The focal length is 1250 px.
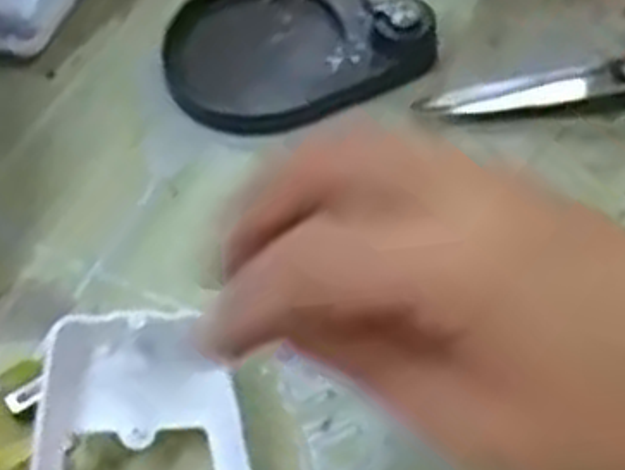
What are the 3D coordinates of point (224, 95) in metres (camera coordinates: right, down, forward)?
(-0.030, -0.048, 0.430)

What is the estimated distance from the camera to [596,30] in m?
0.436

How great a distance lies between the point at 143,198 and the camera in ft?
1.367

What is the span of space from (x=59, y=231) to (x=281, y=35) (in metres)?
0.108

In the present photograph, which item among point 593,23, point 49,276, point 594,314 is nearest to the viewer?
point 594,314

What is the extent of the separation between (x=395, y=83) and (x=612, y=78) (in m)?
0.073

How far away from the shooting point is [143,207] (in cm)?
41.5

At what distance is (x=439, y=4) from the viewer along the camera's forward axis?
0.456 metres

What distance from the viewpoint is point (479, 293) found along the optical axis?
10.37 inches

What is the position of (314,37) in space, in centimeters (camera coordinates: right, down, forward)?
(0.1, -7.1, 44.3)

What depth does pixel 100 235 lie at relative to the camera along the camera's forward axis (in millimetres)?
413

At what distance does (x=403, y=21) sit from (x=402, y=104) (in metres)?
0.028

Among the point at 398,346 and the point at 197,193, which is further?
the point at 197,193

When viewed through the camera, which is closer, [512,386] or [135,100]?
[512,386]

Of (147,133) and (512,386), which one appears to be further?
(147,133)

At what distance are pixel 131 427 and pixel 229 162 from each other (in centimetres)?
10.4

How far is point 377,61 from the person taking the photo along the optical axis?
16.86 inches

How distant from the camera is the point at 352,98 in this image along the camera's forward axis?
0.427 metres

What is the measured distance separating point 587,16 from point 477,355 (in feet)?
0.684

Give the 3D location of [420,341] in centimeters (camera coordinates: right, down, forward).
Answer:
(2.3, 2.3, 27.1)

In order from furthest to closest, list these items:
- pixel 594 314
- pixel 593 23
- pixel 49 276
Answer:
pixel 593 23
pixel 49 276
pixel 594 314

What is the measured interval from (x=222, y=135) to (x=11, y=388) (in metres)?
0.111

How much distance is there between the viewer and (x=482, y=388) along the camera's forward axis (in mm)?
273
